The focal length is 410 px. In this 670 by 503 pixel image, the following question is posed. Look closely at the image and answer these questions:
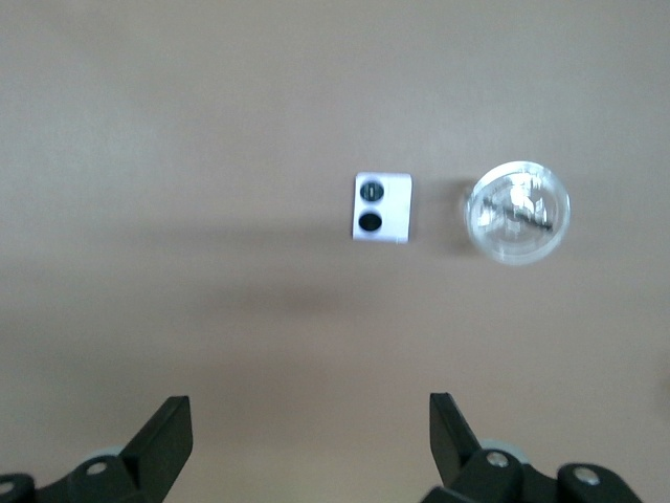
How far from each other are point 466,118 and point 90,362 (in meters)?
0.67

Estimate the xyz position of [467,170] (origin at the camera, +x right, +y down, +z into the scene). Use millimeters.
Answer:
(169, -108, 527)

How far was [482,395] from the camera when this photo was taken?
577 millimetres

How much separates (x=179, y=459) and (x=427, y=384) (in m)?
0.50

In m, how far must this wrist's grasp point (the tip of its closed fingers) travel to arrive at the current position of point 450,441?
0.06

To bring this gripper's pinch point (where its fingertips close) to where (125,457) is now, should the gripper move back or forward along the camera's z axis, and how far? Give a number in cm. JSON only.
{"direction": "back", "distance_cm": 5.0}

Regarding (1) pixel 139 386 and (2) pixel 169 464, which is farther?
(1) pixel 139 386

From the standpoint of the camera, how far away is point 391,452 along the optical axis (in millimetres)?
610

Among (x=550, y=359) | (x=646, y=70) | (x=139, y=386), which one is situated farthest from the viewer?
(x=139, y=386)

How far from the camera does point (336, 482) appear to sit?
63.0cm

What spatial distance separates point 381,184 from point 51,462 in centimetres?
72.6

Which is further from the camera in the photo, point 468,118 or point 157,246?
point 157,246

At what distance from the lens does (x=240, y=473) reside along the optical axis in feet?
2.13

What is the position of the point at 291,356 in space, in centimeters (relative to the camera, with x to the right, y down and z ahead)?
(-6.8, 15.4, 60.2)

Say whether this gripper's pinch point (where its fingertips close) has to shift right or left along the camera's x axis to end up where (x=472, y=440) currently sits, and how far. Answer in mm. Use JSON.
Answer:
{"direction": "right", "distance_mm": 50}

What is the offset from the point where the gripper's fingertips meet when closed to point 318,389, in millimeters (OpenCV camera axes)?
(-17, 144, 442)

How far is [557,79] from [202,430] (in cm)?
71.1

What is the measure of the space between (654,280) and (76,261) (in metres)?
0.82

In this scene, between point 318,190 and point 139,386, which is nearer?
point 318,190

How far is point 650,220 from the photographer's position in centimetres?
51.0

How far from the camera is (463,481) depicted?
0.10 meters

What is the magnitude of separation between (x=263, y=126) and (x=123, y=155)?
0.696 feet

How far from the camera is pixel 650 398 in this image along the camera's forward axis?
1.801 ft

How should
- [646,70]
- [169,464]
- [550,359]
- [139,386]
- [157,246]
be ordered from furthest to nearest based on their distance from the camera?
[139,386] > [157,246] > [550,359] > [646,70] > [169,464]

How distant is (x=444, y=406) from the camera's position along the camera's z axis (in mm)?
135

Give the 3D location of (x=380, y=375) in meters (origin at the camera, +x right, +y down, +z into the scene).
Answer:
(0.063, 0.178, 0.590)

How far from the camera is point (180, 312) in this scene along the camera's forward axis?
61.1cm
